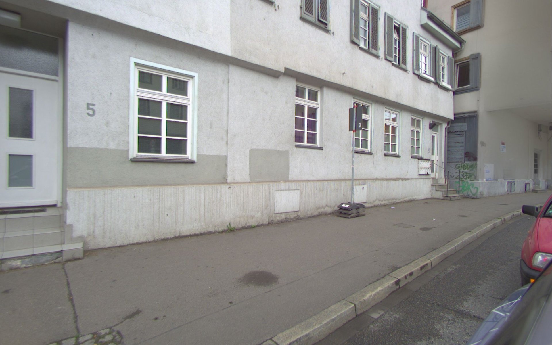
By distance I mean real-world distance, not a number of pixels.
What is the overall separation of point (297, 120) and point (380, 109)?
12.4ft

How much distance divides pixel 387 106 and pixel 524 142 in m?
11.3

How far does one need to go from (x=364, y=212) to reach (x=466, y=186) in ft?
28.0

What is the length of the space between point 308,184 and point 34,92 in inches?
229

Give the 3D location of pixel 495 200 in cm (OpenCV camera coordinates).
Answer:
(939, 126, 1200)

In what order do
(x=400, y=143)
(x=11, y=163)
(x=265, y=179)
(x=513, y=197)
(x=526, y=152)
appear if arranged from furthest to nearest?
(x=526, y=152) > (x=513, y=197) > (x=400, y=143) > (x=265, y=179) > (x=11, y=163)

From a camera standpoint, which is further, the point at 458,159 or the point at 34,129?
the point at 458,159

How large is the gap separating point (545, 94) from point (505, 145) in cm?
595

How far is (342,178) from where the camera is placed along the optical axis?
8.46 m

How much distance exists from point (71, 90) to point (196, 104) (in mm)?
2022

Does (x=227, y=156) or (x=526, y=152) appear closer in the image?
(x=227, y=156)

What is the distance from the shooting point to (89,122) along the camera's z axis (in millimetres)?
4492

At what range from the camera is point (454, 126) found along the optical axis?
14.2 metres

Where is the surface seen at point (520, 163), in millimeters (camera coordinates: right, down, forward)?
(13111, -295, 15072)

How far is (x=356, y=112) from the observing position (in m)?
7.86

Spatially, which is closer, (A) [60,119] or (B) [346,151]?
(A) [60,119]

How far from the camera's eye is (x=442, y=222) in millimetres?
7176

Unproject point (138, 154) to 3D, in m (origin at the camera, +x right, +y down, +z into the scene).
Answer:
(-2.37, -0.25, 5.04)

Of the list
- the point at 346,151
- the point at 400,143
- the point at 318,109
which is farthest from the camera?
the point at 400,143

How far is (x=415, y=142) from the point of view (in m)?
11.9

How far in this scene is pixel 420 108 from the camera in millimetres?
11554

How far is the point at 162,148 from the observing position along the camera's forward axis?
5.28 m

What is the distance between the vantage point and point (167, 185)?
516 centimetres
